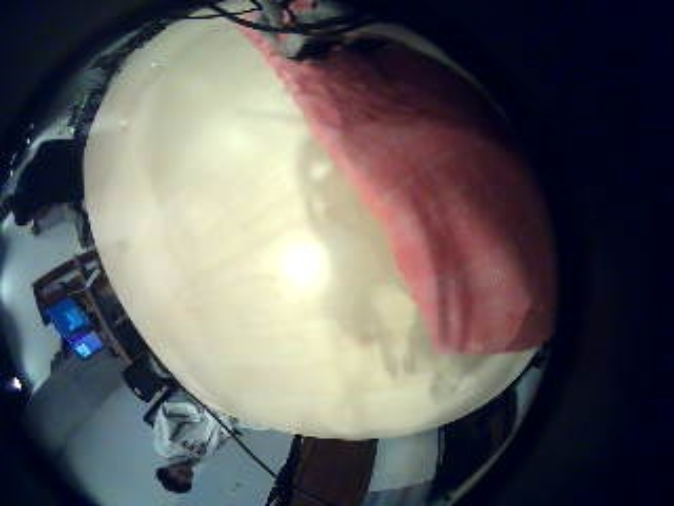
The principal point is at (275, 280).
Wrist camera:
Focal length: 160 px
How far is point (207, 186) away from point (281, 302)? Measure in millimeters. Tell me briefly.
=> The distance from point (207, 186) to point (281, 302) is 63 millimeters.
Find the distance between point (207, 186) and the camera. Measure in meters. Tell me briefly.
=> The distance between the lens and point (207, 186) is 0.061 meters.
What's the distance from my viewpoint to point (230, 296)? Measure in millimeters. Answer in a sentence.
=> Relative to the camera, point (230, 296) sits at a depth of 84 millimeters.
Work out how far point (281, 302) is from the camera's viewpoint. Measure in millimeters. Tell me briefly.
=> Point (281, 302) appears at a camera distance of 72 millimeters.
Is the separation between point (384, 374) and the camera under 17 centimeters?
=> yes
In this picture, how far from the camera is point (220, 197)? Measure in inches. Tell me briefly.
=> Measured from the camera, point (220, 197) is 2.4 inches away.
